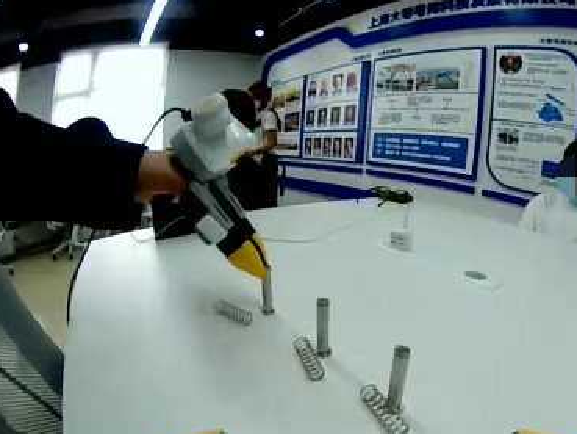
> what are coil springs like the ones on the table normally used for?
They store energy and push back when compressed, for example to cushion or return a moving part.
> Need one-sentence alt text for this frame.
A hand-held gripper with yellow tips reaches a metal pin on a white table with coil springs and other pins nearby.
> Is the spot at (335, 193) more remote from the camera than the pins seen at (322, 326)? Answer yes or no.
Yes.
> Does the camera see the spot at (457, 38) at a greater distance than the spot at (422, 65)? Answer yes or no.
No.
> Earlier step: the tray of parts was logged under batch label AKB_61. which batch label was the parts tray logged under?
AKB_61
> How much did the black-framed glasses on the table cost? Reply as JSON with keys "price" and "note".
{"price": null, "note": "can't tell the price from a photo"}
